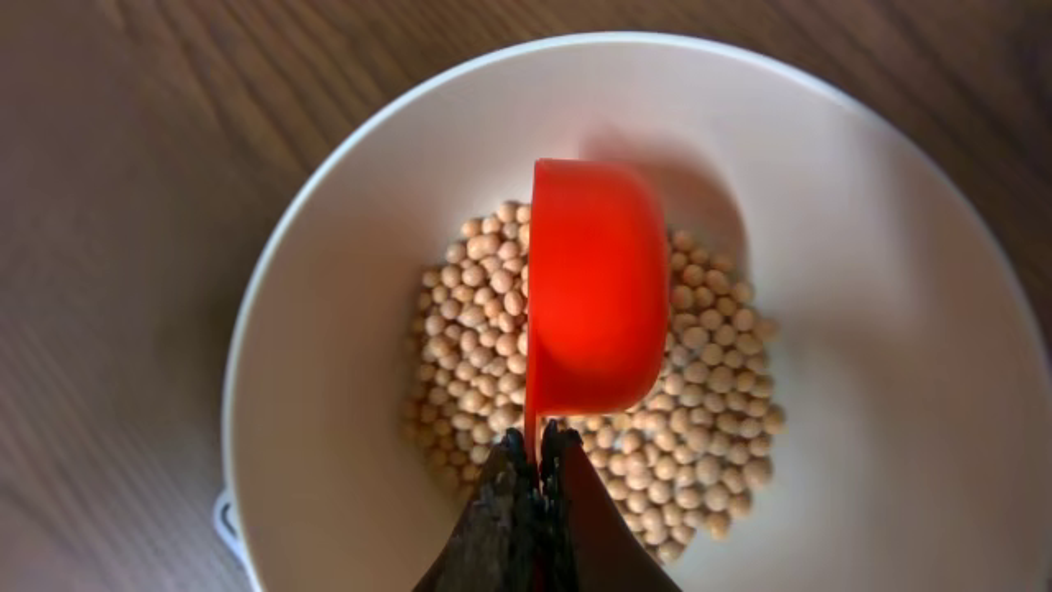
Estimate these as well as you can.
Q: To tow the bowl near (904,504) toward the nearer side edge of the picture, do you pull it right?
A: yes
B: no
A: A
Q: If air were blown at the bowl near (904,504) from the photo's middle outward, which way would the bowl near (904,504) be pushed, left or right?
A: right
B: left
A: A
